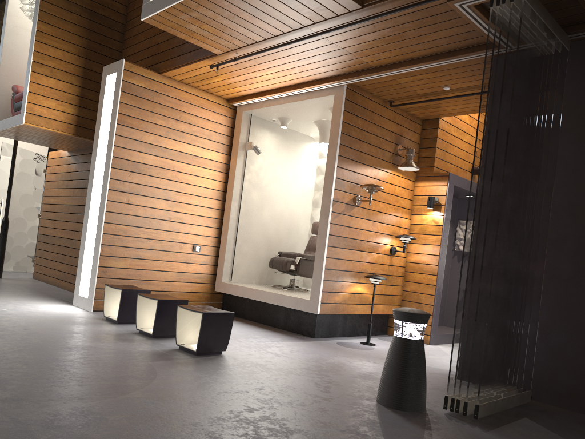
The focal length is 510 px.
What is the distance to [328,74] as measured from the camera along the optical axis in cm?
576

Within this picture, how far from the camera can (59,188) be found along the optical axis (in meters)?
8.57

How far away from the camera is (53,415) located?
103 inches

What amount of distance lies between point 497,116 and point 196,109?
4411 mm

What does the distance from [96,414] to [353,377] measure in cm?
225

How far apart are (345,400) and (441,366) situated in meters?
2.10

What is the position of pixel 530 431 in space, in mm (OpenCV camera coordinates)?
(1579, 1237, 3358)

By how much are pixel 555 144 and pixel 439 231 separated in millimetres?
2779

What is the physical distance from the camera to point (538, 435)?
10.8 feet

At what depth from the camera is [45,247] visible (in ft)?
28.5

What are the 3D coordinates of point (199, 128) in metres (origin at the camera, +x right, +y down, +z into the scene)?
(-1.28, -1.59, 6.96)

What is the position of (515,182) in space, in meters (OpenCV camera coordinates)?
(1.57, -0.44, 3.56)

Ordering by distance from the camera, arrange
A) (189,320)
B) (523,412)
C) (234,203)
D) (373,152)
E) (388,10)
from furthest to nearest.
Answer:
(234,203) > (373,152) > (189,320) > (388,10) > (523,412)

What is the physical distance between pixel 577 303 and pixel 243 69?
4.26 m

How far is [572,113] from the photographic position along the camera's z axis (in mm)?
4268

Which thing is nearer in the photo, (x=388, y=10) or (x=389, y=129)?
(x=388, y=10)

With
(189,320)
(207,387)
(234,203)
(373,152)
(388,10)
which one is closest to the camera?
(207,387)

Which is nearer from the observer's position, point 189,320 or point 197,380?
point 197,380

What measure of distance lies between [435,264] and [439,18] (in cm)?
342

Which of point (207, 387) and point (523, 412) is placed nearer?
point (207, 387)

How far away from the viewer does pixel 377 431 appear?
2977 mm

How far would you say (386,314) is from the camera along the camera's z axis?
715 centimetres

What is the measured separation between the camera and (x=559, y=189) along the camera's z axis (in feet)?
14.1
